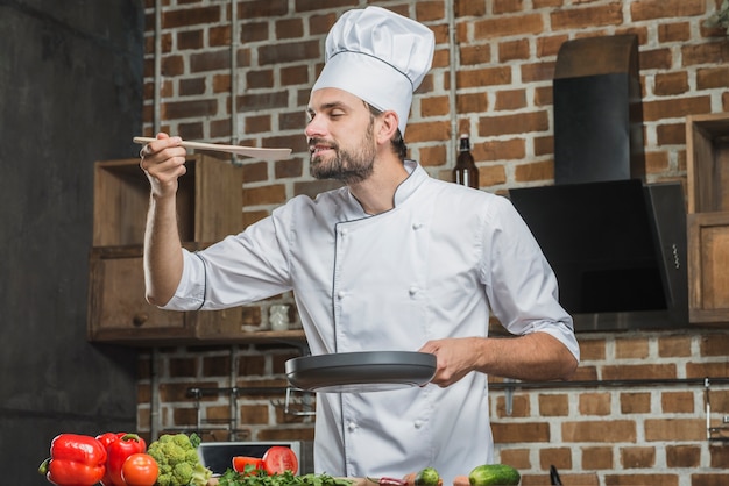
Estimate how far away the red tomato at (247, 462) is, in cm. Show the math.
Opposite edges: (231, 465), (263, 465)
Real span ~ 5.3 cm
Span in pixels = 263 - 231 = 32 px
Focal length ~ 1780 px
Depth = focal length * real span / span in pixels = 1780 * 5.3 / 32 = 294.8 cm
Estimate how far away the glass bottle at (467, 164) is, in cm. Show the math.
Opposite edges: (466, 133), (466, 186)
Real span ~ 14.7 cm
Span in pixels = 186 - 133 = 53 px
Depth = focal length * real span / span in pixels = 1780 * 14.7 / 53 = 493.7 cm
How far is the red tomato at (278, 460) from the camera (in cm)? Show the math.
Opposite edges: (262, 460), (298, 460)
Real span ~ 6.2 cm
Span in pixels = 298 - 262 = 36 px
Depth = focal length * real span / span in pixels = 1780 * 6.2 / 36 = 306.6 cm
